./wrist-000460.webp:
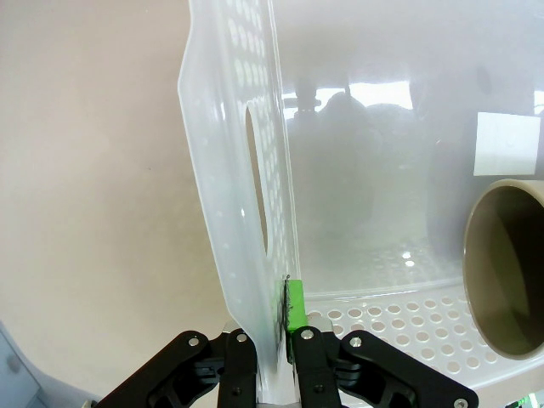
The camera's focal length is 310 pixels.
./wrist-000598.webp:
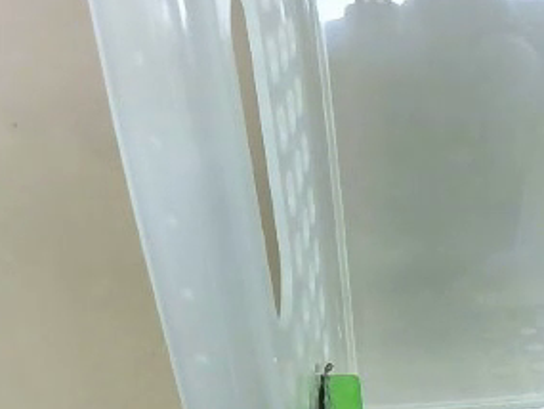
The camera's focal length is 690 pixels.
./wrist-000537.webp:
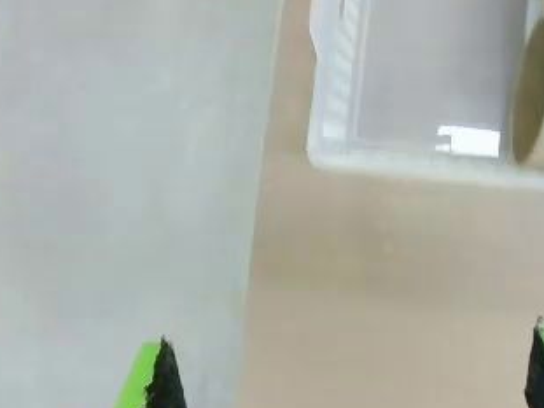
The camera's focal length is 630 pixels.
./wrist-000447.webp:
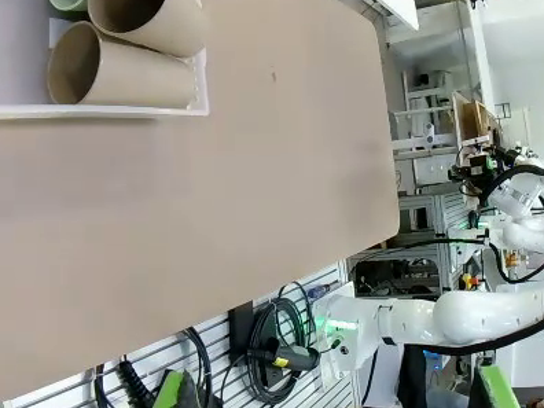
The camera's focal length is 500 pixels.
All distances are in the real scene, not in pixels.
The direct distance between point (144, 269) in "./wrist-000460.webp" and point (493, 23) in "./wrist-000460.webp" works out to 27.7 cm.
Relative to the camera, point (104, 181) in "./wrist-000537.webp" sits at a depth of 140.6 cm.
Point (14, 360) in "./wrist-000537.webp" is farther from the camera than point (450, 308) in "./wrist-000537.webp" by 111.2 cm.
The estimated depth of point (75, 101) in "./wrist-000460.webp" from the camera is 16.7 cm.
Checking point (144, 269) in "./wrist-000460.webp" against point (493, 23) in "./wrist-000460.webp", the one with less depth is point (493, 23) in "./wrist-000460.webp".
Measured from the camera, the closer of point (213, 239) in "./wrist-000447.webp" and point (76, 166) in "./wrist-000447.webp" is point (76, 166) in "./wrist-000447.webp".
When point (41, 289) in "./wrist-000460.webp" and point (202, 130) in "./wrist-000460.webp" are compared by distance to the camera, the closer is point (202, 130) in "./wrist-000460.webp".
